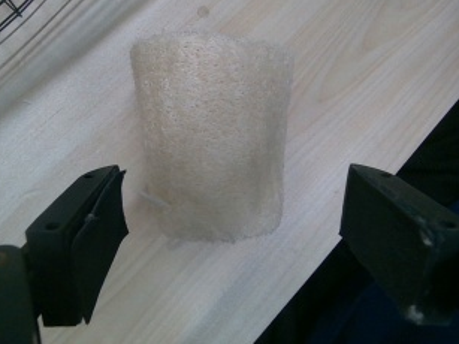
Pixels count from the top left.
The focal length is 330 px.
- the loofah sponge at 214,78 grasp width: 5.4 centimeters.
